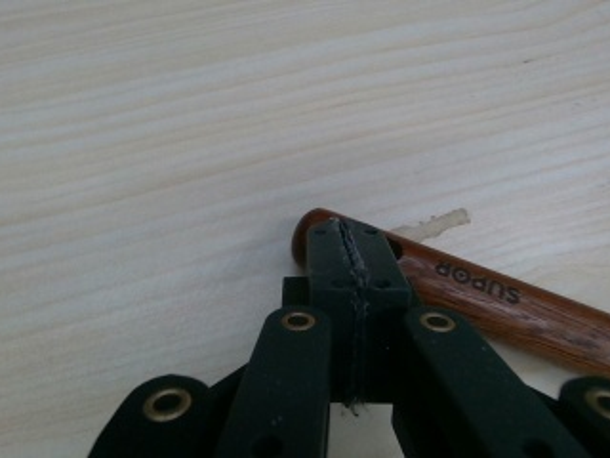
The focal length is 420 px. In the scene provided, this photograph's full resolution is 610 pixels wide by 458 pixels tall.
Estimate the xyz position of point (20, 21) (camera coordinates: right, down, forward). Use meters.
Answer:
(-0.120, -0.087, 0.172)

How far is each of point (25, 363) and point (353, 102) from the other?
13.4cm

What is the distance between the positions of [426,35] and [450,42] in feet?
0.034

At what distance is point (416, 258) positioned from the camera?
0.097 meters

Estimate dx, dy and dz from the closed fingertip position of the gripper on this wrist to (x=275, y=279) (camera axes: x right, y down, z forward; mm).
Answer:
(-19, 8, 11)

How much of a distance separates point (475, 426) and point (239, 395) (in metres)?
0.030

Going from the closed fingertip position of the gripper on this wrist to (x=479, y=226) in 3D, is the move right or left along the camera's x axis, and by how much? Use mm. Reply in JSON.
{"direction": "right", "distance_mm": 46}

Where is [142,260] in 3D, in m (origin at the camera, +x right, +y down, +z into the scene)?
(-0.050, 0.010, 0.128)

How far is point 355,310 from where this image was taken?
0.077m

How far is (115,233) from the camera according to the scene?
0.132m

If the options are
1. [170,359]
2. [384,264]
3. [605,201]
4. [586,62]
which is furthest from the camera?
[586,62]

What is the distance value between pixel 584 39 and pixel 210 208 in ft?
0.542

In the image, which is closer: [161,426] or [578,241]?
[161,426]

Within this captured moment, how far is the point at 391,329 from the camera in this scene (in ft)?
0.253

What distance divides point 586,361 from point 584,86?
4.57 inches

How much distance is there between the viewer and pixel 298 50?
0.163 m

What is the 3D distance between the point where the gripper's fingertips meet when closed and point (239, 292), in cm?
3.3

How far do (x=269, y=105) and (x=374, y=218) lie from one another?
5.8 centimetres

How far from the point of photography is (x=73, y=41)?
0.548 ft

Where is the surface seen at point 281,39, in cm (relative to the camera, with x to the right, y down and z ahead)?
(-1.0, -7.6, 16.5)

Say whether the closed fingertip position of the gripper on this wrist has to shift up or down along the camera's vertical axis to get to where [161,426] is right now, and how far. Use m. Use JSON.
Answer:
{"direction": "down", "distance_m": 0.017}

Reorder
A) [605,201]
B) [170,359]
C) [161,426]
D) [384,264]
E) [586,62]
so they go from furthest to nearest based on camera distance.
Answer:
[586,62] → [605,201] → [170,359] → [384,264] → [161,426]

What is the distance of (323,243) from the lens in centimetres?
9.2

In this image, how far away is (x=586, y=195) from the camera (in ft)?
0.449

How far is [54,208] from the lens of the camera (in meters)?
0.136

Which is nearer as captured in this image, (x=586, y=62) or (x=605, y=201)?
(x=605, y=201)
